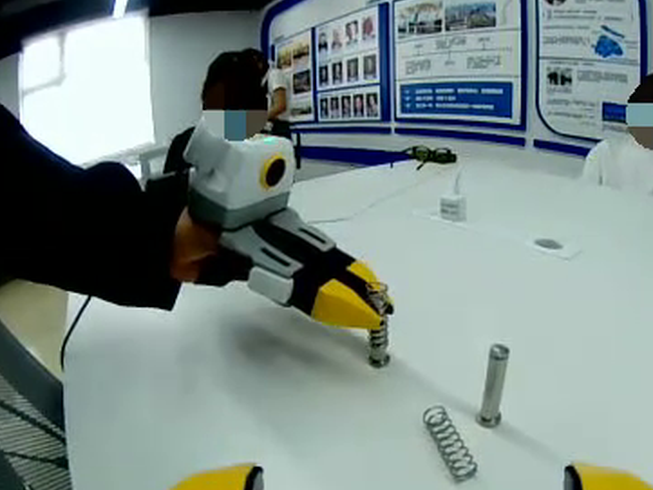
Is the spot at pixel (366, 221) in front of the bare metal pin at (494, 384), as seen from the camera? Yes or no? no
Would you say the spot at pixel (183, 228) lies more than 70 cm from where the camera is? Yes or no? no
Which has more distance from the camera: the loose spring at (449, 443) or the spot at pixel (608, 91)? the spot at pixel (608, 91)
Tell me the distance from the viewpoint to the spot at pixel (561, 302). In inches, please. 12.7 in
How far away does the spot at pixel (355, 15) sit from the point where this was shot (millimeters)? 3010 mm
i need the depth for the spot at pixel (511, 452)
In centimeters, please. 17.9 cm
